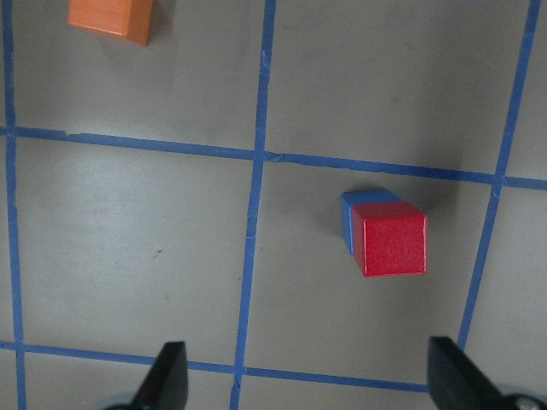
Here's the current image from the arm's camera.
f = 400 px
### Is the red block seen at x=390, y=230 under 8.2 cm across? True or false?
True

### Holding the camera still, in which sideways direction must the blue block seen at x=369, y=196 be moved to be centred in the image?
Left

